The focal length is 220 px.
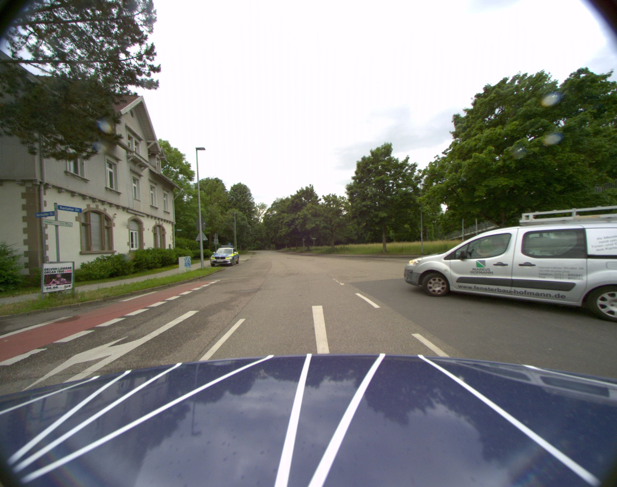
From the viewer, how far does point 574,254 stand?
382cm

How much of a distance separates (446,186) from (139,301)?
1965 centimetres

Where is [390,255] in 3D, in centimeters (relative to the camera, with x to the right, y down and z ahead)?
(884, 108, 2363)

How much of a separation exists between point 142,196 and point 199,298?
1677 centimetres

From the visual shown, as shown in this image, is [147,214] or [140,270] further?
[147,214]

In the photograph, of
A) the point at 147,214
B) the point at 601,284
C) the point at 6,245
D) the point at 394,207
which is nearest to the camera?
the point at 601,284

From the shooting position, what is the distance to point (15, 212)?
31.4 feet

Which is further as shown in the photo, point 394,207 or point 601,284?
point 394,207

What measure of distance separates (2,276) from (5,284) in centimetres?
69

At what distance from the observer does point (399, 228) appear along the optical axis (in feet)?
77.5

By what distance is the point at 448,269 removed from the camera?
528 centimetres

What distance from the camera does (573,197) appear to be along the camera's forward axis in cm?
1500

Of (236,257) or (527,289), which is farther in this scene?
(236,257)

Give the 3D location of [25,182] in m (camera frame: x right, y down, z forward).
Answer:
(-12.46, -2.78, 9.48)

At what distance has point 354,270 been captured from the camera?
12.3 meters

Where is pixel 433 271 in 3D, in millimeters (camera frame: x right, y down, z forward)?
(3181, 645, 5560)

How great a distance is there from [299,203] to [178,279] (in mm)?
33981

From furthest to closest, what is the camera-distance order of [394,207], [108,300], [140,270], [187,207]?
1. [187,207]
2. [394,207]
3. [140,270]
4. [108,300]

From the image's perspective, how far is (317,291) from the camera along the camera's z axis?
24.7ft

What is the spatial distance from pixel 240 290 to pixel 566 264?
8627 mm

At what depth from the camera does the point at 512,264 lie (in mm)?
4479

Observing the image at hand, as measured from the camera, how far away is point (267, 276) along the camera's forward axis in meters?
11.7

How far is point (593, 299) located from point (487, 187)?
1375 cm
